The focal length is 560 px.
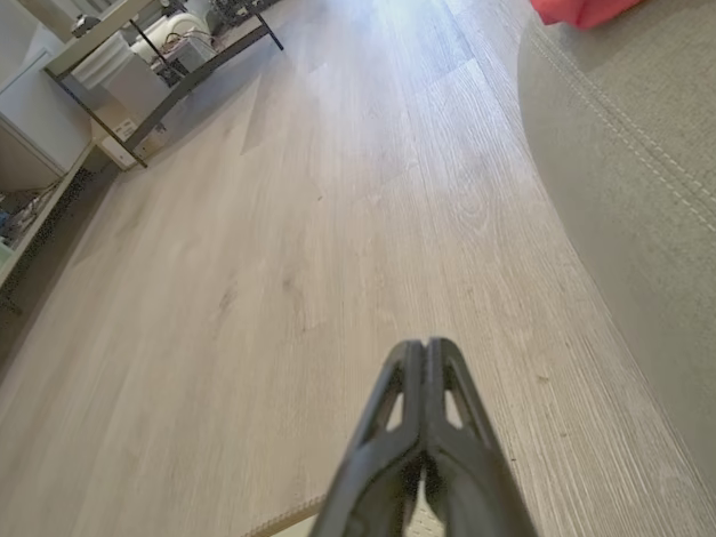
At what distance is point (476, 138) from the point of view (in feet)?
3.369

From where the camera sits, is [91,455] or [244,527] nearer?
[244,527]

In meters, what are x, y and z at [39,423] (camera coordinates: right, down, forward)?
(-0.714, 0.350, 1.356)

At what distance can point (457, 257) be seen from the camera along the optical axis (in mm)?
844

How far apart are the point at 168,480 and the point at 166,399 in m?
0.190

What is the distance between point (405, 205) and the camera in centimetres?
102.8

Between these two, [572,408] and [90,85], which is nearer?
[572,408]

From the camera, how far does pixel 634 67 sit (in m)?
0.287

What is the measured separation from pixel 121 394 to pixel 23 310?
102.7 cm

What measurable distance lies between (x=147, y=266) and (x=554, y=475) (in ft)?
4.278

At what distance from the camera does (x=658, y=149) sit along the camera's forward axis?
0.247 m

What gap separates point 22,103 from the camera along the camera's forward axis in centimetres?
210.7

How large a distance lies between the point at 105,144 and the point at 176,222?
88.9cm

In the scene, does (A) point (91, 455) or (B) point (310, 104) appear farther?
(B) point (310, 104)

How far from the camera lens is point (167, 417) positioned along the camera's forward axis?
3.428 feet

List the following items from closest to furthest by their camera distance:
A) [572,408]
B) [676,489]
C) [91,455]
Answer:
[676,489], [572,408], [91,455]

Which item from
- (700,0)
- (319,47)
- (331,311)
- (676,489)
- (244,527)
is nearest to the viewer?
(700,0)

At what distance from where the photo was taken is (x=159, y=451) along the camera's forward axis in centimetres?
99.0

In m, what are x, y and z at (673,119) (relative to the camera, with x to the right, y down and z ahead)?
(0.146, -0.069, 0.248)

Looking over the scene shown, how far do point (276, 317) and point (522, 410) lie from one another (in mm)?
543

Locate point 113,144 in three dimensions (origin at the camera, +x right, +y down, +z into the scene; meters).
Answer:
(-0.959, -0.490, 2.349)

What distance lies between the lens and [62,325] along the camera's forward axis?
169.0 cm

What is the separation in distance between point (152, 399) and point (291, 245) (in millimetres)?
392
